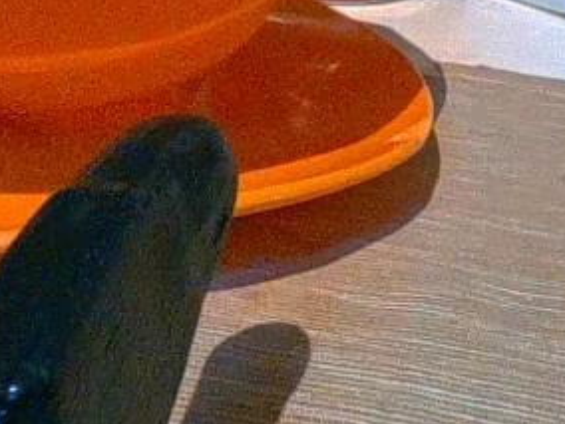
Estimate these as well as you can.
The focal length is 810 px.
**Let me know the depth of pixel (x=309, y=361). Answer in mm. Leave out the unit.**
135

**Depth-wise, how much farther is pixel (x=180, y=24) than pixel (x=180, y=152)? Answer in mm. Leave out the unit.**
67

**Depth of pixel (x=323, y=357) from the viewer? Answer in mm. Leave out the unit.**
136

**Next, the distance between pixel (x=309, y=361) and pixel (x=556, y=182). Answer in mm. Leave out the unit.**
91

